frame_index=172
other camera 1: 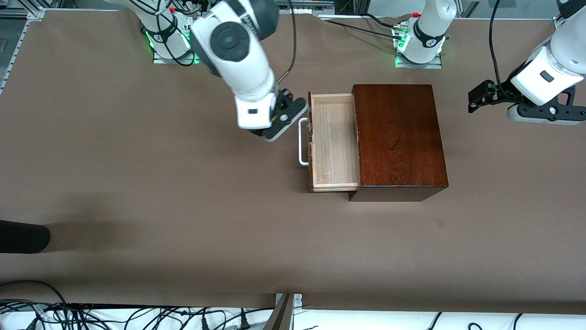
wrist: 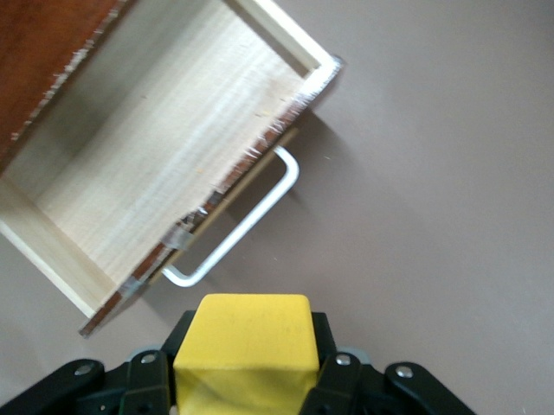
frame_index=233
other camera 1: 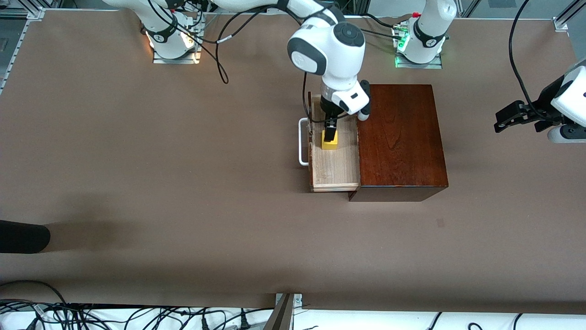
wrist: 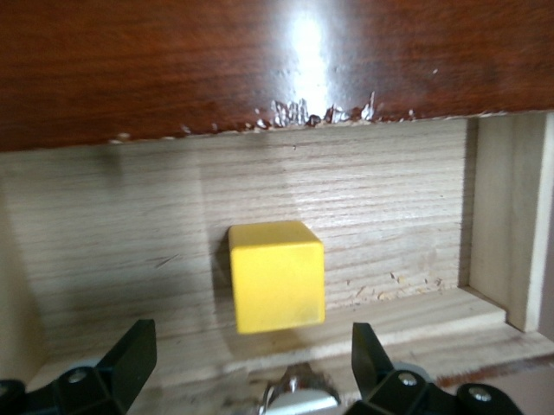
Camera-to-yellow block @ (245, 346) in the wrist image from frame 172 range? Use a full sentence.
The picture puts the yellow block @ (245, 346) in the wrist image from frame 172 at a depth of 12.3 cm.
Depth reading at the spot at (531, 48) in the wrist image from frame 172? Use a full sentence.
The spot at (531, 48) in the wrist image from frame 172 lies at roughly 39.5 cm from the camera.
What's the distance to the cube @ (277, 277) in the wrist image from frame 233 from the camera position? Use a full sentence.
The distance from the camera to the cube @ (277, 277) in the wrist image from frame 233 is 16.9 cm.
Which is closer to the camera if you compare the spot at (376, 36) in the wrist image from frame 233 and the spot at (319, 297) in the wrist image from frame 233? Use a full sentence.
The nearer to the camera, of the spot at (376, 36) in the wrist image from frame 233 and the spot at (319, 297) in the wrist image from frame 233, is the spot at (376, 36) in the wrist image from frame 233.
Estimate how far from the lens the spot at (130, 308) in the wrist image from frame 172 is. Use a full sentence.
Looking through the camera, the spot at (130, 308) in the wrist image from frame 172 is about 49.4 cm away.
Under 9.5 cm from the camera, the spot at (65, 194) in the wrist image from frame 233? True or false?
false
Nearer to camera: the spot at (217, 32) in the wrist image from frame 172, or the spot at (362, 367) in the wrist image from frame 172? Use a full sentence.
Comparing the spot at (217, 32) in the wrist image from frame 172 and the spot at (362, 367) in the wrist image from frame 172, the smaller distance from the camera belongs to the spot at (362, 367) in the wrist image from frame 172.
